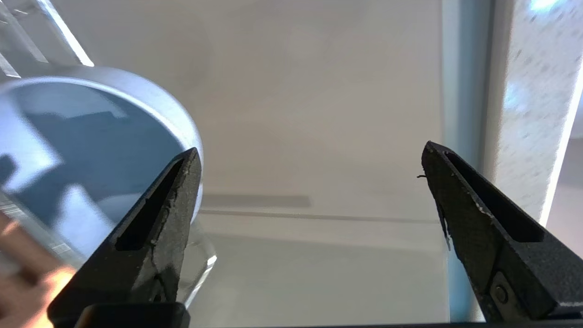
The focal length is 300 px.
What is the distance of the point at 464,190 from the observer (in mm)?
89

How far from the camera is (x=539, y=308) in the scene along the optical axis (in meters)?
0.061

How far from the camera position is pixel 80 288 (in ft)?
0.206

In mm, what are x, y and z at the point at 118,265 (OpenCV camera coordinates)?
(-39, 23, 68)

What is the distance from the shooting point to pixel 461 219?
3.60 inches

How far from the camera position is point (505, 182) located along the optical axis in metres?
0.235

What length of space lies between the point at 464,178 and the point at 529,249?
2.9cm

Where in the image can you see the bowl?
(66, 150)

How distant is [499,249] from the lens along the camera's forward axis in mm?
74

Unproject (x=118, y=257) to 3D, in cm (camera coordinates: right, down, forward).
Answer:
(-4.0, 2.2, 7.0)

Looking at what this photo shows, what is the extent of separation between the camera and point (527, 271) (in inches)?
2.54

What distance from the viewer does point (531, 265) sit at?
0.212 ft
